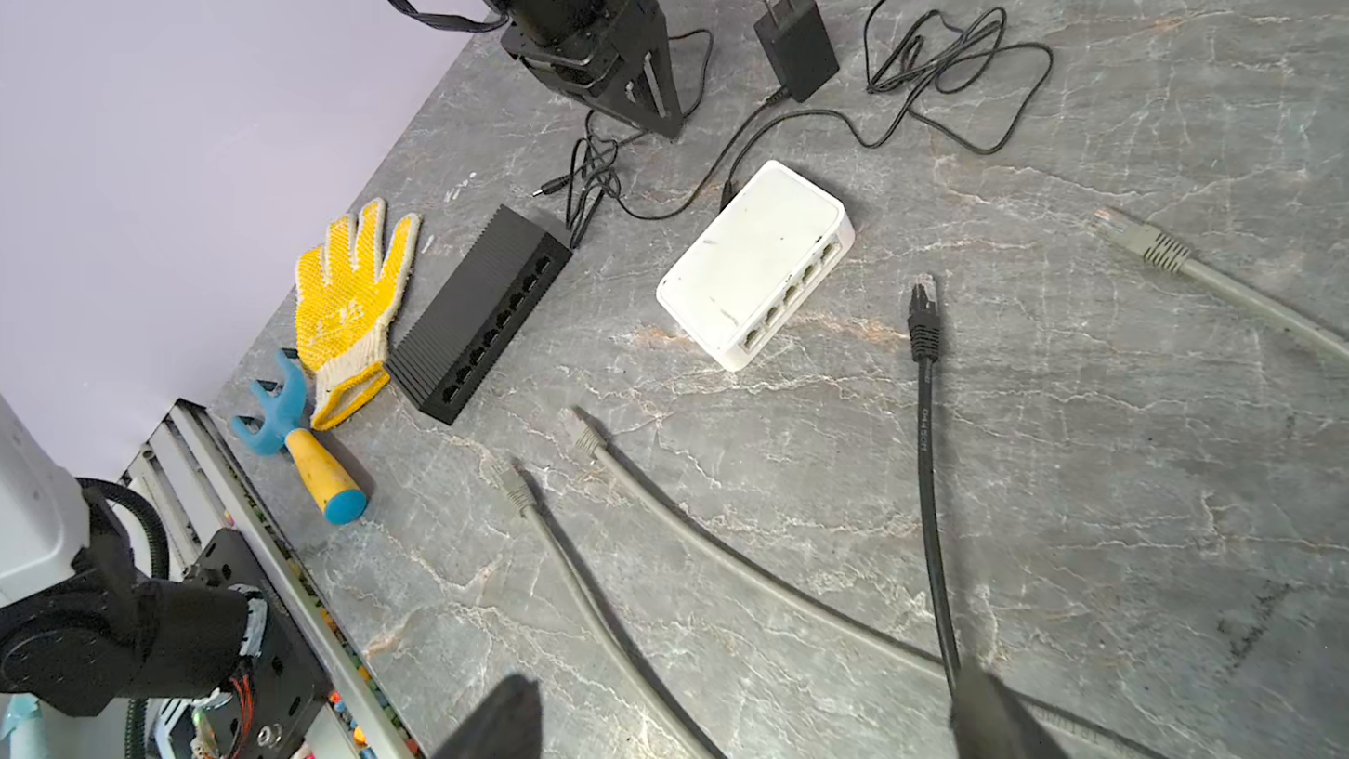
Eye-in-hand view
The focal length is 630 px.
Prompt: If the photo is rotated 180 degrees, on which side of the white switch at x=758, y=255 does the black switch at x=482, y=307 appear, right or left?
Response: Right.

Prompt: Drawing a vertical divider line midway between the black switch at x=482, y=307 and the white switch at x=758, y=255, which side of it is the white switch at x=758, y=255 on, left or right?
Response: Right.

